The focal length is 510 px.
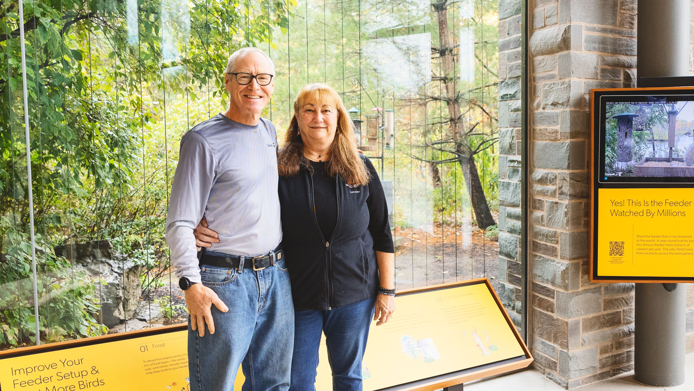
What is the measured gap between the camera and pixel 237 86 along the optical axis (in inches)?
66.7

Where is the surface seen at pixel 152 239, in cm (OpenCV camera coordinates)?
(-87, 20, 227)

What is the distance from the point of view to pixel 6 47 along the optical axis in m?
1.95

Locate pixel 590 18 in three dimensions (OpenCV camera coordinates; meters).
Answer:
(1.36, -0.98, 2.83)

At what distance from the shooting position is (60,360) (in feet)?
6.39

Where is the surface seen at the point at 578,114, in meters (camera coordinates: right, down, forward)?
(1.29, -0.45, 2.83)

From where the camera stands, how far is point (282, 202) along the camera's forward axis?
1.84m

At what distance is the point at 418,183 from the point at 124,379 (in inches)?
68.6

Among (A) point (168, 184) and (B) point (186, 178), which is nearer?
(B) point (186, 178)

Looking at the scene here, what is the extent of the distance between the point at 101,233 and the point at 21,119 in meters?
0.54

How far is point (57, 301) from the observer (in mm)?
2094

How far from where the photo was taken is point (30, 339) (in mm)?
2055

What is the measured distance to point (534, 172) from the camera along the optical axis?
10.0 feet

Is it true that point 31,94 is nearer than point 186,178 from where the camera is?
No

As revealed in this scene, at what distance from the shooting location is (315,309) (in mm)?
1861

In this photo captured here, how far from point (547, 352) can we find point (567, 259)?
62cm

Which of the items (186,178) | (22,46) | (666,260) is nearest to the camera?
(186,178)

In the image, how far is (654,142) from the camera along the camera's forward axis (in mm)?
2736

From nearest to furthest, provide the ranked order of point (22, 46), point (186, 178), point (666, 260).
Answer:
point (186, 178) → point (22, 46) → point (666, 260)

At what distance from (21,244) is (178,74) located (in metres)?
0.94

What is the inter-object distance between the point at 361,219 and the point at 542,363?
1896mm

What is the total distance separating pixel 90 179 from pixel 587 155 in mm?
2544

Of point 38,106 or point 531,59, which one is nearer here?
point 38,106
